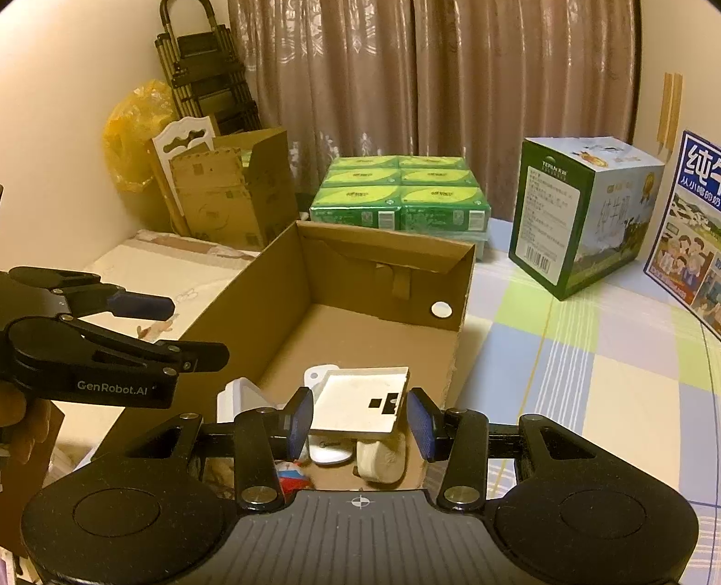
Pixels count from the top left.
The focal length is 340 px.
Query: How far away from the viewer does the open brown carton at 231,192 sit, in cm?
Result: 109.1 centimeters
Query: Guess how far the flat white plate at 360,400 is from the lens. Give it in cm.
Result: 29.8 centimeters
Query: How far are the point at 195,176 and the open brown carton at 231,192 from each other, in cm?
Result: 18.1 centimeters
Query: How much distance separates the camera from the checked tablecloth at 605,363, in cm?
Result: 35.0 centimeters
Query: The point at 622,318 is less than 70 centimeters from camera, true?
Result: yes
Query: Range to the point at 622,371, in cm?
Result: 33.6 centimeters
Query: Checking: how far is the point at 269,221 from my camera right now, in cm?
Result: 121.1 centimeters
Query: Out of the point at 177,131 and the point at 152,203, which is closer in?
Result: the point at 177,131
